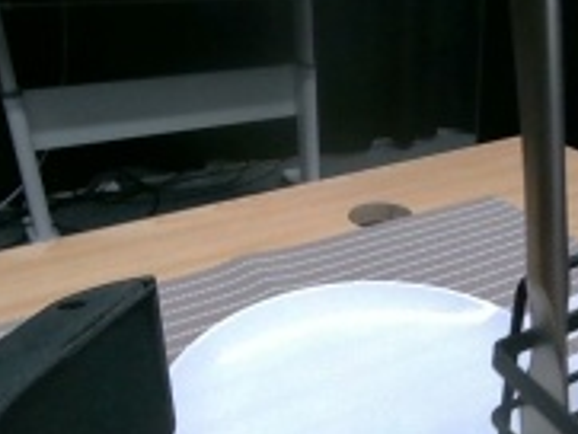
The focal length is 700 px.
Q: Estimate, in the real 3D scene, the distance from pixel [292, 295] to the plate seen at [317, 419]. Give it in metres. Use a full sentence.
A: distance from pixel [292, 295] to the plate seen at [317, 419] is roughly 0.091 m
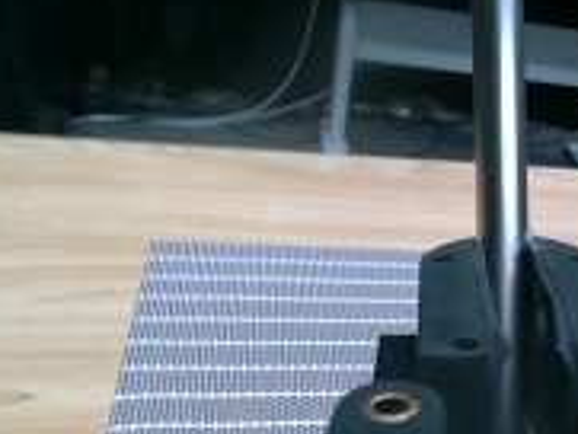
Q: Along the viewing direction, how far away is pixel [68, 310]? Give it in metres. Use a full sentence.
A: Seen from the camera, pixel [68, 310] lies at a depth of 0.262 m.
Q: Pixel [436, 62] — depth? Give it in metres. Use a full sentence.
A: Relative to the camera, pixel [436, 62] sits at a depth of 1.700 m.
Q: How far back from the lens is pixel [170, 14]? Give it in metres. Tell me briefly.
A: The camera's distance to pixel [170, 14] comes out to 1.872 m.
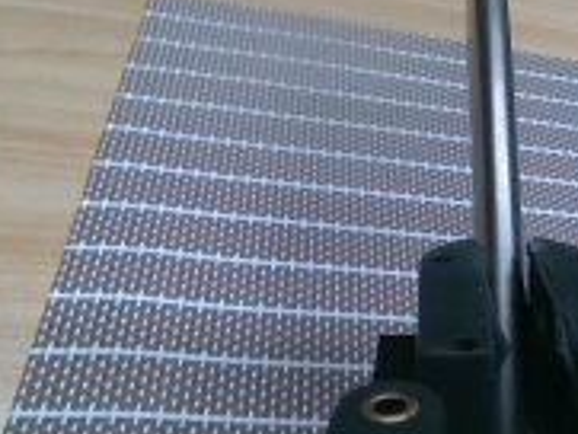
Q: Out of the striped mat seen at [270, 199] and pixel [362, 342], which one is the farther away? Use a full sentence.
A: When the striped mat seen at [270, 199] and pixel [362, 342] are compared by camera distance, the farther is the striped mat seen at [270, 199].
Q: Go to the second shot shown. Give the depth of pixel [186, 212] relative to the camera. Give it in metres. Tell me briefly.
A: Pixel [186, 212] appears at a camera distance of 0.324 m.
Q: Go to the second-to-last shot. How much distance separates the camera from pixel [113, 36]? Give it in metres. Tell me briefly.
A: Pixel [113, 36] is at a depth of 1.908 m.
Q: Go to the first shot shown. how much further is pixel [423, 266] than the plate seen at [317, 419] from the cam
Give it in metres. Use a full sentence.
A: Compared with the plate seen at [317, 419], pixel [423, 266] is farther from the lens by 0.133 m.
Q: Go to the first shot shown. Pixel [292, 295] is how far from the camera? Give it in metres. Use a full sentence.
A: The estimated depth of pixel [292, 295] from the camera is 0.400 m.
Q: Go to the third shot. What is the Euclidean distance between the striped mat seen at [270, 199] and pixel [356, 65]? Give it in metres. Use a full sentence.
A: The striped mat seen at [270, 199] and pixel [356, 65] are 0.063 m apart.
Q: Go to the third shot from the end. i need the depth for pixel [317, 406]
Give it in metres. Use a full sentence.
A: Judging by eye, pixel [317, 406] is 0.332 m from the camera.
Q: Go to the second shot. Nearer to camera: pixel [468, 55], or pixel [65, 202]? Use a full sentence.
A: Weighing pixel [468, 55] against pixel [65, 202] for camera distance, the nearer is pixel [65, 202].
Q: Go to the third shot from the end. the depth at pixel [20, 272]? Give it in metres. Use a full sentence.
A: Judging by eye, pixel [20, 272] is 0.479 m from the camera.
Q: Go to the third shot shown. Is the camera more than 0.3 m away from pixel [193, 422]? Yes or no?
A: no
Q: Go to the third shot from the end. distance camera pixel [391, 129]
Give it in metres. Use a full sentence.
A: Judging by eye, pixel [391, 129] is 2.517 m from the camera.
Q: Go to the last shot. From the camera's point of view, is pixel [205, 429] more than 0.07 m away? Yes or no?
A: yes
